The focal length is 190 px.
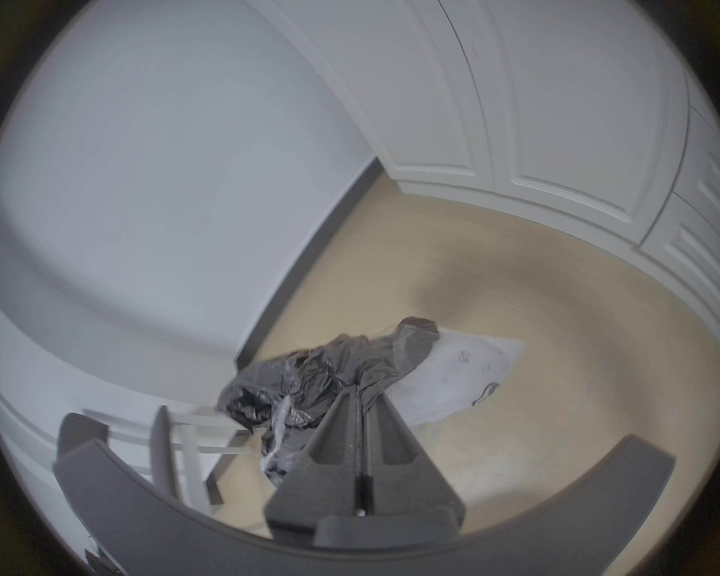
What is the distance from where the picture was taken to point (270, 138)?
531 mm

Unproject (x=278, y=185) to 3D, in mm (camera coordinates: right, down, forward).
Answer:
(-298, -378, 631)

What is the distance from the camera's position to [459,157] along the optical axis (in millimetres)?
411

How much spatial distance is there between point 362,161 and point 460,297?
0.728m

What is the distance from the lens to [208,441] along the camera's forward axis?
0.528m

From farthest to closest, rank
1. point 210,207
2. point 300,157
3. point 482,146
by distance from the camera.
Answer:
1. point 300,157
2. point 210,207
3. point 482,146

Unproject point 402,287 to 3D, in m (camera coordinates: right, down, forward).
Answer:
(0.128, -0.005, 0.578)

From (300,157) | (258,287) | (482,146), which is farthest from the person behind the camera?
(258,287)

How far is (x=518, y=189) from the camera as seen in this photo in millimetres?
361

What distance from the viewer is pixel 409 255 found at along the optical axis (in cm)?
61.2

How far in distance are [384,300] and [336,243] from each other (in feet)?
1.287

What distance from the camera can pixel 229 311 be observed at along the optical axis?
2.310ft

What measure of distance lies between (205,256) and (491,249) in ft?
2.988

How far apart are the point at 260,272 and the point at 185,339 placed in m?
0.427

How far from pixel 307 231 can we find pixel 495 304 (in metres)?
0.723

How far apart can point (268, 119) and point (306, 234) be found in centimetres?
47.0

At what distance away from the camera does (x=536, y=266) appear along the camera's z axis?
38.2 cm

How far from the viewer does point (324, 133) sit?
2.073 feet

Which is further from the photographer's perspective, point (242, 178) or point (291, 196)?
point (291, 196)

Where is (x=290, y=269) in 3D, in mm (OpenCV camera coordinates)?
(-299, -85, 810)

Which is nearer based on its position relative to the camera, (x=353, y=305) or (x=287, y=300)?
(x=353, y=305)

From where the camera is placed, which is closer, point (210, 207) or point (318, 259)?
point (210, 207)

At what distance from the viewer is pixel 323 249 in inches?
34.32
